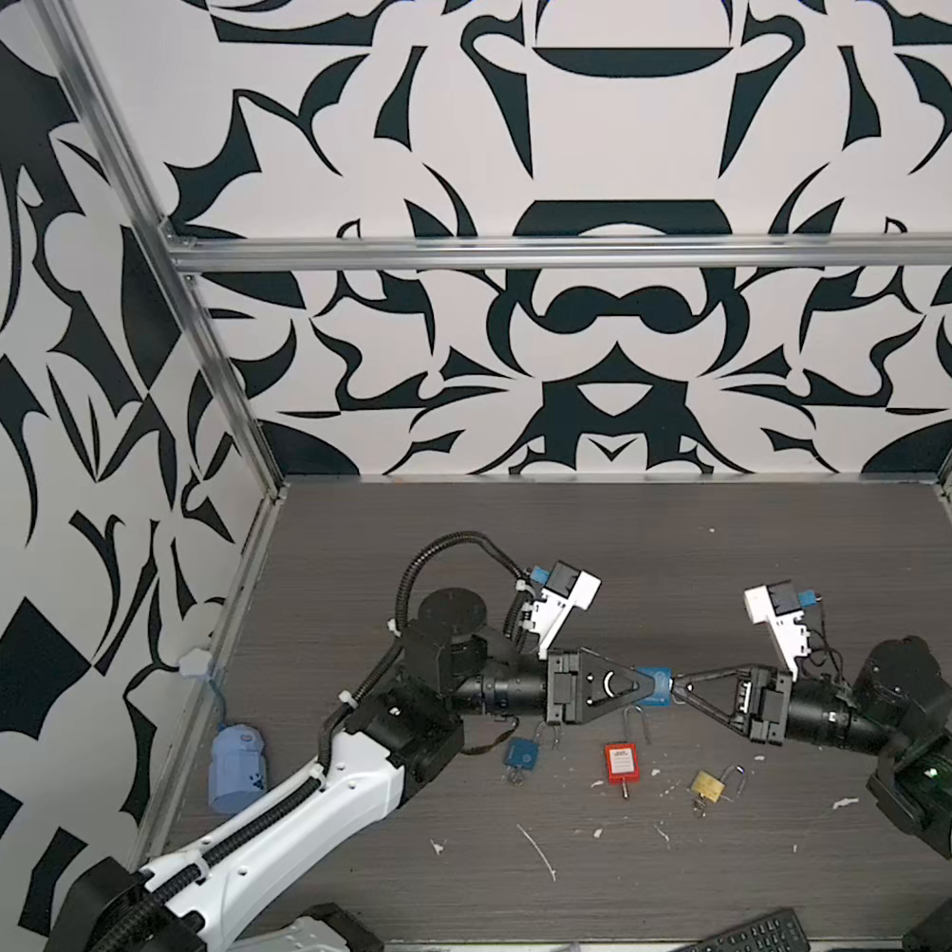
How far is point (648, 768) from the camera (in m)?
0.914
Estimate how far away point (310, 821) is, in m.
0.495
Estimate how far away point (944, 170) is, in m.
0.895
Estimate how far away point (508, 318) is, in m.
1.058
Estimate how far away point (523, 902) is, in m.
0.818
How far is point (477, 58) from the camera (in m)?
0.794
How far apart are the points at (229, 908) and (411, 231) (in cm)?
82.1
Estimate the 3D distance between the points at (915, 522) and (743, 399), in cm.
37.1
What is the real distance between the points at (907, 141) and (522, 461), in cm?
71.6
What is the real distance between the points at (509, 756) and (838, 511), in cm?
73.2
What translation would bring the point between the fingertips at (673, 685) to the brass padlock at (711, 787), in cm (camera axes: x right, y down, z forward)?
7.6, 16.6, 22.0
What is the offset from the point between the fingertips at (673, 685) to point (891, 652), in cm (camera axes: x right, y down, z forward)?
16.6, -4.4, -9.2
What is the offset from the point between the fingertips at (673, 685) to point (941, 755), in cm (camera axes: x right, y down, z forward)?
21.6, 4.5, -7.3
